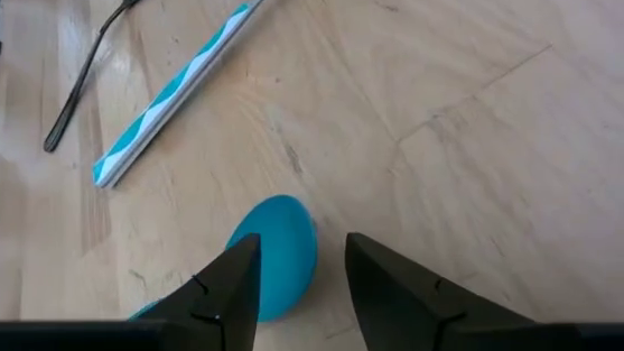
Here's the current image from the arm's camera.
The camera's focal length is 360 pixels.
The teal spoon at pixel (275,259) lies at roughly 11 centimeters from the camera.
